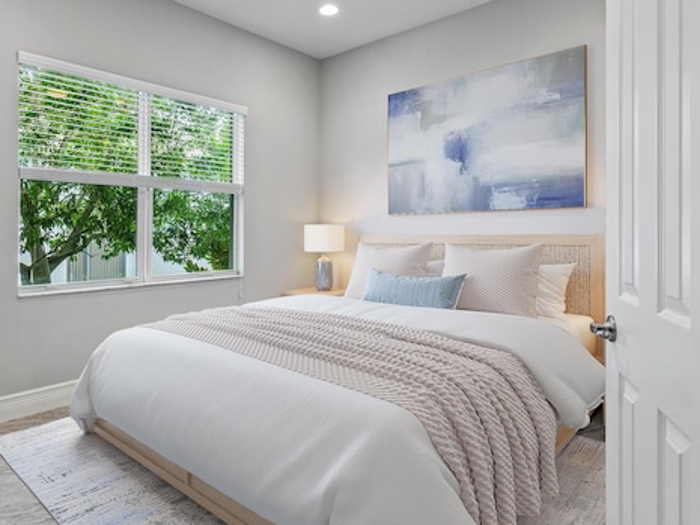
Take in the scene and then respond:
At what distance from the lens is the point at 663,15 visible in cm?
96

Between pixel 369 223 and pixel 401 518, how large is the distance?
10.9 ft

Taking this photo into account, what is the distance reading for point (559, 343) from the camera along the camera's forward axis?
8.25ft

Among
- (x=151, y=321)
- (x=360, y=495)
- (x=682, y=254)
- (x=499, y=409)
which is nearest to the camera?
(x=682, y=254)

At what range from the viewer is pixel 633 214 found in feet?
3.80

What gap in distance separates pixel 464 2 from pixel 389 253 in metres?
1.97

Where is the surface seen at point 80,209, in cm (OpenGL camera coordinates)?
(-181, 35, -308)

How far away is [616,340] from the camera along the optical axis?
129 cm

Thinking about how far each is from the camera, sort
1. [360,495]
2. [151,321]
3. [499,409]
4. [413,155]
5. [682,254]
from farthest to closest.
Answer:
[413,155]
[151,321]
[499,409]
[360,495]
[682,254]

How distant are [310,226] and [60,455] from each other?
9.02 feet

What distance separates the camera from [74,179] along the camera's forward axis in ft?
9.82

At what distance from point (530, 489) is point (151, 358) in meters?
1.61

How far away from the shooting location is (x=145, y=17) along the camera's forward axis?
10.8 ft

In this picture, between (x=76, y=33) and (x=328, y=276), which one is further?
(x=328, y=276)

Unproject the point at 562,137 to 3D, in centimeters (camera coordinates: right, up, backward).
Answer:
(143, 85, -343)

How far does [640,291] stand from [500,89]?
2.92 meters

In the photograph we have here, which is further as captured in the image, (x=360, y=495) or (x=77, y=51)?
(x=77, y=51)

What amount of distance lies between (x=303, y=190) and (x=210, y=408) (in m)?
3.15

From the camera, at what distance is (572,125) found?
3.38 metres

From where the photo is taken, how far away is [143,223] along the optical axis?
11.2 feet

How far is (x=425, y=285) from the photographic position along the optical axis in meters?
3.16

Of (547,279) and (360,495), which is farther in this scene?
(547,279)

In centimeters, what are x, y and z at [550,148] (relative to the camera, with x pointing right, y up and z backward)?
(137, 80, -348)
